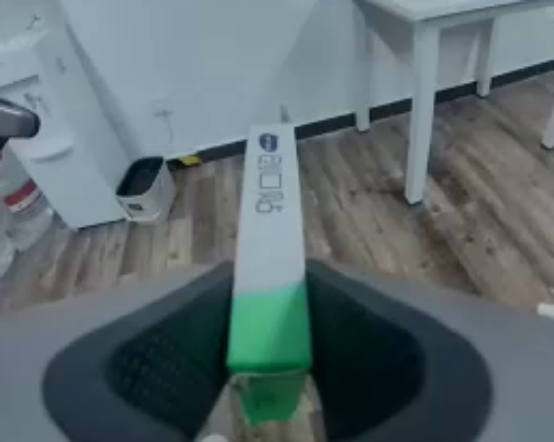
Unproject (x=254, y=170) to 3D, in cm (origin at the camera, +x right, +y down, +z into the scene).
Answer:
(-0.9, -1.9, 12.5)

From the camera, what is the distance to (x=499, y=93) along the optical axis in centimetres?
143.4

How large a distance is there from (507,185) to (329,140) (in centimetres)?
76.9

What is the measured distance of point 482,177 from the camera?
3.803 feet

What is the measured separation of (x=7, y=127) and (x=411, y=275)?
103.7 cm

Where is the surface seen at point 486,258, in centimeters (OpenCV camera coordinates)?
(65.5, 15.4, 97.2)

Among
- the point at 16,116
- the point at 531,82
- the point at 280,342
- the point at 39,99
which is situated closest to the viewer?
the point at 280,342

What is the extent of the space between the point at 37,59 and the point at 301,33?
3.022ft

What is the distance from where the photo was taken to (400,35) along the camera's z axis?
1.16m

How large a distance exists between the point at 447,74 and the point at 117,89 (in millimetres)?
1509

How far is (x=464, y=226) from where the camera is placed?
1.06 meters

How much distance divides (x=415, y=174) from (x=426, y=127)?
7.91 inches

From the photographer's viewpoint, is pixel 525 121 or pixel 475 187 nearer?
pixel 475 187

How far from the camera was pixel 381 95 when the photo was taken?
1.38 m

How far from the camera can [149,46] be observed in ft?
3.26

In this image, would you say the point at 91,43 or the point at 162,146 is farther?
the point at 162,146

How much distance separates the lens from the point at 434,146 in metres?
1.30

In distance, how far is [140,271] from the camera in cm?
115.4

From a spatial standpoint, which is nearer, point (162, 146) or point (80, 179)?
point (80, 179)

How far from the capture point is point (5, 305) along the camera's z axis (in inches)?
44.10

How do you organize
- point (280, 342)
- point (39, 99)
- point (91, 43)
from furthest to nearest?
point (91, 43) > point (39, 99) > point (280, 342)

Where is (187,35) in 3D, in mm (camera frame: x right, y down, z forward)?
(-327, -643, 996)

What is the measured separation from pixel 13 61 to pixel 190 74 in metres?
0.62
